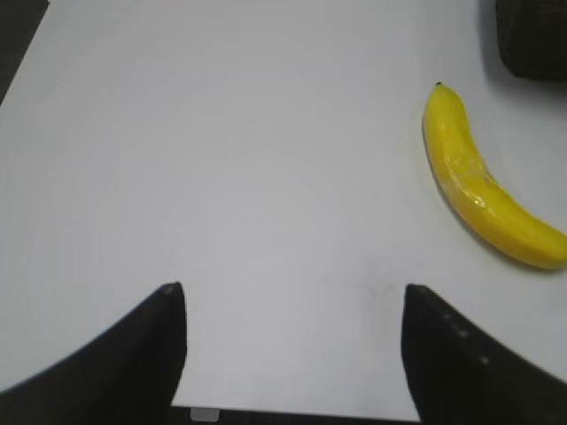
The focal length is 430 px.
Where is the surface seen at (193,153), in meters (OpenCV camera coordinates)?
(-0.091, -0.046, 0.426)

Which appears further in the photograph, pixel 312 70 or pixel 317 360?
pixel 312 70

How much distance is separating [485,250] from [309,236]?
151mm

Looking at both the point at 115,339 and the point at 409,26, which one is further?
the point at 409,26

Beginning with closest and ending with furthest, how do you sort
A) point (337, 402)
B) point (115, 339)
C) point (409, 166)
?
1. point (115, 339)
2. point (337, 402)
3. point (409, 166)

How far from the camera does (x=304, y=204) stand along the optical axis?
0.40m

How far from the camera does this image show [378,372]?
0.32 m

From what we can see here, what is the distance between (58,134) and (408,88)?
363 mm

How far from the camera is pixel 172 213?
0.39 m

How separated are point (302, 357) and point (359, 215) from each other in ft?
0.44

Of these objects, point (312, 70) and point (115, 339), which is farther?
point (312, 70)

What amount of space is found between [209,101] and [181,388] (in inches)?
11.04

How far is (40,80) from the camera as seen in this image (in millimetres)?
475

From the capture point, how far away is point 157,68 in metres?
0.49

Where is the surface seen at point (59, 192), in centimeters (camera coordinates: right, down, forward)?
(-20.7, -0.7, 40.1)

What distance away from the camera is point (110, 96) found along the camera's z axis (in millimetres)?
463

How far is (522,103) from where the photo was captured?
0.46m

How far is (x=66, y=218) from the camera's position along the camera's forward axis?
38.8cm

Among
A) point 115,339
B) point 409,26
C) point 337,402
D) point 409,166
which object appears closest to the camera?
point 115,339

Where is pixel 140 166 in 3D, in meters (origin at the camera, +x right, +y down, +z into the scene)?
(-0.139, -0.032, 0.417)

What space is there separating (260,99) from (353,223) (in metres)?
0.17

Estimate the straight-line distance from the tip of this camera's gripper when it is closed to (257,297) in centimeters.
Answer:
23.9

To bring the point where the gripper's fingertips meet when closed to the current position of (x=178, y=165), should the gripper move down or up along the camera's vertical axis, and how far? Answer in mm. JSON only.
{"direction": "up", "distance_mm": 66}

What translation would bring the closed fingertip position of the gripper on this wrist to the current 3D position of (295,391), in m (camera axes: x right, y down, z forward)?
(0.004, 0.106, 0.196)

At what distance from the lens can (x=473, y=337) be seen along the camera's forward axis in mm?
88

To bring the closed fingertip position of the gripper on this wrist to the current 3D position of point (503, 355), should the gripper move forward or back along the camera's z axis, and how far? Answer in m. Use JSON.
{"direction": "back", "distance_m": 0.038}

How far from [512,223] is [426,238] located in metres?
0.07
